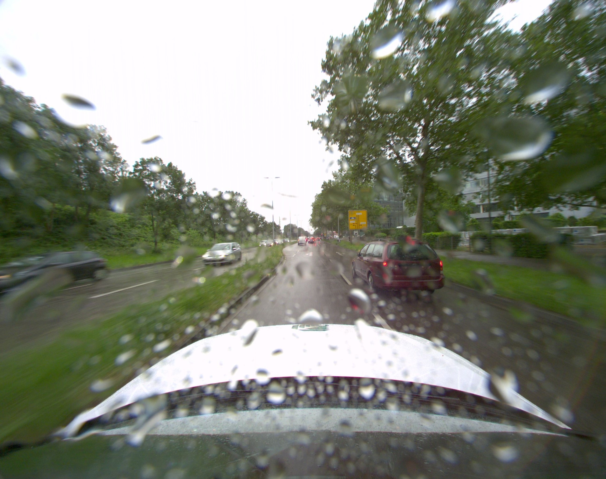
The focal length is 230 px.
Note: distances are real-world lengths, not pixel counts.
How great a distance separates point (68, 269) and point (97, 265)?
1.27 meters

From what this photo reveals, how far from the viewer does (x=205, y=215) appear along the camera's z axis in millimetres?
38272

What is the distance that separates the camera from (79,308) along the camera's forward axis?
18.3ft

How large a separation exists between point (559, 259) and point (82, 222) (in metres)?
41.7

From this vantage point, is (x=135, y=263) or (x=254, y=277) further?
(x=135, y=263)

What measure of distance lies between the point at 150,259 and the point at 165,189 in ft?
24.6

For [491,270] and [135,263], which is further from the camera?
[135,263]

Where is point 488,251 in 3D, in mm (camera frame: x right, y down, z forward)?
(14587, 1032, 18203)

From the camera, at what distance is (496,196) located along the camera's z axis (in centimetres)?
1636

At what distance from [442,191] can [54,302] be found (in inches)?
817

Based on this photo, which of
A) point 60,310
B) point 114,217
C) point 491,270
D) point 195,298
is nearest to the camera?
point 195,298

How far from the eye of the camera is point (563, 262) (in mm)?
11487

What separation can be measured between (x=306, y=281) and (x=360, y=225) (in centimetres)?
2515

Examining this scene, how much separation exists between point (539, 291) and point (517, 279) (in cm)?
107

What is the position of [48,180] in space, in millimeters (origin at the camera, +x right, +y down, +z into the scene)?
(-13651, -3005, 11989)

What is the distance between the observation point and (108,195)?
2567 cm

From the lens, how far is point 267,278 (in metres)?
8.63

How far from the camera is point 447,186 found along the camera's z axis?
18503mm

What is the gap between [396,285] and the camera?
5.05 m

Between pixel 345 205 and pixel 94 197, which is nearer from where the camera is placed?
pixel 94 197

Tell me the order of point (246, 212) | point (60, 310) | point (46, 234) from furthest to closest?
point (246, 212)
point (46, 234)
point (60, 310)

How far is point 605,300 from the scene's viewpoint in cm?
406

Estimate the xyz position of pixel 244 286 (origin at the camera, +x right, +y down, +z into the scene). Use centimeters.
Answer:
(-178, 137, 647)
